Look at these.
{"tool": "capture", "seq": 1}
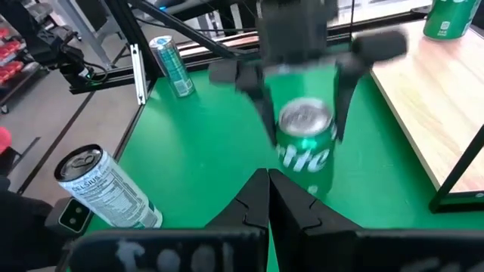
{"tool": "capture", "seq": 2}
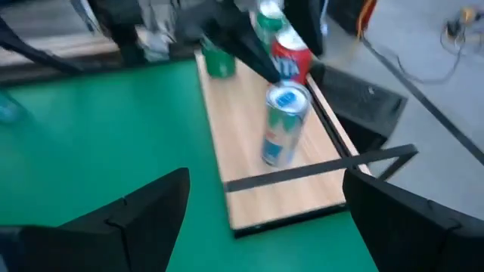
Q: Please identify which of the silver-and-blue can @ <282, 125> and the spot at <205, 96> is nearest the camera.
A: The silver-and-blue can @ <282, 125>
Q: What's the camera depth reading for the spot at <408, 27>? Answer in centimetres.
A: 230.7 centimetres
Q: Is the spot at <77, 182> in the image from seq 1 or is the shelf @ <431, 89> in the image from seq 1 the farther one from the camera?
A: The shelf @ <431, 89> in the image from seq 1
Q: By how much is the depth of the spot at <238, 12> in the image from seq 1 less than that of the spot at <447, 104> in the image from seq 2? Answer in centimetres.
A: 62.2 centimetres
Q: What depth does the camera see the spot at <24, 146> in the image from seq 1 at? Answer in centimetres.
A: 220.5 centimetres
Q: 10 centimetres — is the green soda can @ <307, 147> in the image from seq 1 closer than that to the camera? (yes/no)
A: No
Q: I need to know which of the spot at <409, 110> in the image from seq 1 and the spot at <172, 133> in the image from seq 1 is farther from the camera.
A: The spot at <172, 133> in the image from seq 1
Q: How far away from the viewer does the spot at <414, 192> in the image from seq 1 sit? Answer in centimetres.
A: 32.3 centimetres
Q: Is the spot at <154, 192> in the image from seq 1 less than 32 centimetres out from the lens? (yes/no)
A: No
